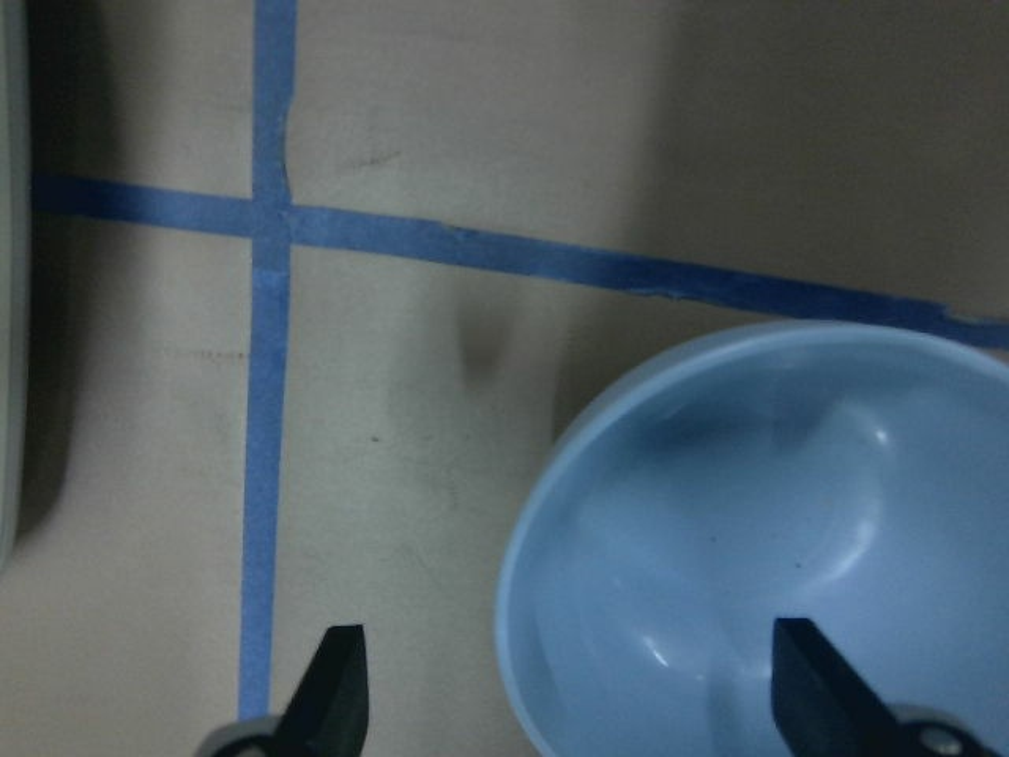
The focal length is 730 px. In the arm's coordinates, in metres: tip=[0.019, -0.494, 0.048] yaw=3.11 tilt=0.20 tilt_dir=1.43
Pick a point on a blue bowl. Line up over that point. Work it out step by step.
Blue bowl: pixel (779, 469)
Spot straight below the gripper: (560, 573)
Error right in the picture ≈ 0.060 m
Error up in the picture ≈ 0.019 m
Picture right, in the arm's axes = (cos(yaw), sin(yaw)) = (cos(3.11), sin(3.11)) = (-1.000, 0.032)
Picture up, in the arm's axes = (-sin(yaw), cos(yaw)) = (-0.032, -1.000)
Move = error right × picture right + error up × picture up = 0.060 × (-1.000, 0.032) + 0.019 × (-0.032, -1.000) = (-0.061, -0.017) m
Goal = tip + move = (0.019, -0.494) + (-0.061, -0.017) = (-0.042, -0.511) m
Length of the move = √((-0.061)² + (-0.017)²) = 0.063 m
Lined up before the move (within 0.02 m)? 0.063 ≥ 0.02, so no
